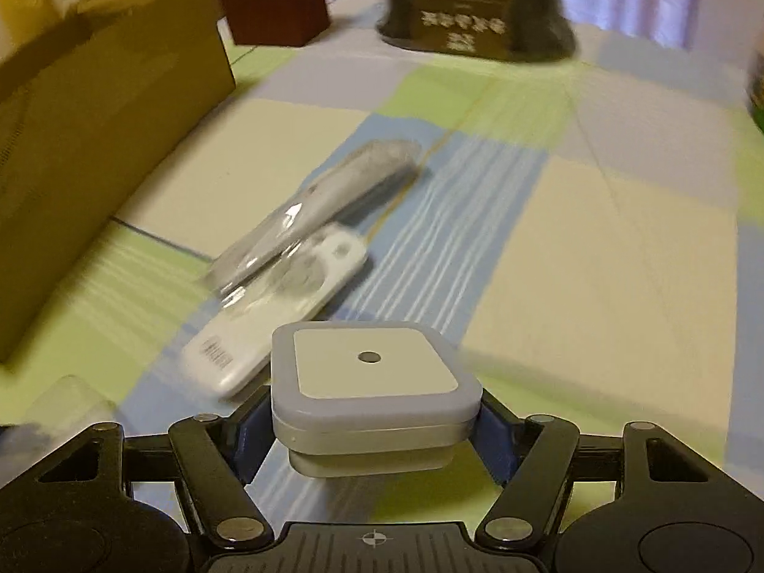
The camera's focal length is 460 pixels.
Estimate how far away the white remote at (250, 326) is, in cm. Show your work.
Actual span: about 11.1 cm
Opposite edges: (197, 380), (348, 229)
Span in the image = sqrt((348 - 197)^2 + (380 - 229)^2) = 214 px
Distance from the camera = focal length * actual span / span in the image = 460 * 11.1 / 214 = 23.9 cm
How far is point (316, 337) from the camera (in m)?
0.135
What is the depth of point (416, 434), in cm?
10.9
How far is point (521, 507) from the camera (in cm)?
6.2
